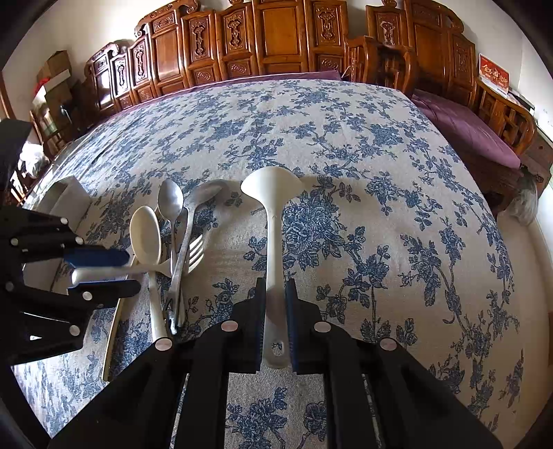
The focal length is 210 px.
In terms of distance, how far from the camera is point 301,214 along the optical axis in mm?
176

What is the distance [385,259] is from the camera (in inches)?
5.66

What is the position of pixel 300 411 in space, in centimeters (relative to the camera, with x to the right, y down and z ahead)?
(1.5, 10.5, 9.2)

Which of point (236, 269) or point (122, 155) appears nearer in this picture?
point (236, 269)

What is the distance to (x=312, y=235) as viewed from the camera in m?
0.163

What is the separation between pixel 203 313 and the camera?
13.5 centimetres

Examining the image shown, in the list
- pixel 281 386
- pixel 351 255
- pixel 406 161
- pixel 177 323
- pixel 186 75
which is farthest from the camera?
pixel 186 75

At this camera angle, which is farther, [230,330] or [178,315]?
[178,315]

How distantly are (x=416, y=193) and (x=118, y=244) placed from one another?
313mm

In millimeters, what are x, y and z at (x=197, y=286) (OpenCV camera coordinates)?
(-58, 40, 147)

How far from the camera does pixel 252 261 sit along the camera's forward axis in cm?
15.5

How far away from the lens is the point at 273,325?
0.106 meters

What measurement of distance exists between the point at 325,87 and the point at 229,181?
13.67 inches

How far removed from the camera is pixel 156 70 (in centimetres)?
90.2

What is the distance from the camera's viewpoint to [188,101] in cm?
42.4

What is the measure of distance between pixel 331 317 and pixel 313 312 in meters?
0.040

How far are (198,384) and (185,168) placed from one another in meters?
0.244

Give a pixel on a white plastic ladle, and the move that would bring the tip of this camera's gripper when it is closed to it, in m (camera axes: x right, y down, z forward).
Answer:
(273,183), offset (-0.003, -0.076, 0.039)
